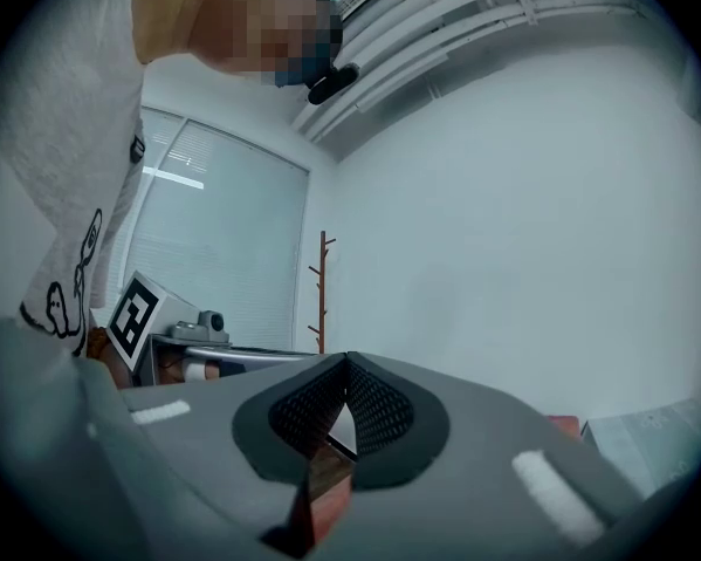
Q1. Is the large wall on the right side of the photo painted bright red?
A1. No, the large wall on the right is a pale, whitish colour.

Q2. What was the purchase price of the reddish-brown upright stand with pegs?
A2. The purchase price of the stand cannot be determined from the photo.

Q3. What's the as-the-crow-flies distance from point (348, 143) to point (366, 204) in feet?
A3. Approx. 3.0 ft

Q4. Quick one: depth of the coat rack near (321, 285) in feet?
A4. Approx. 3.9 ft

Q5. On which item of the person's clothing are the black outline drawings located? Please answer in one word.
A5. Shirt

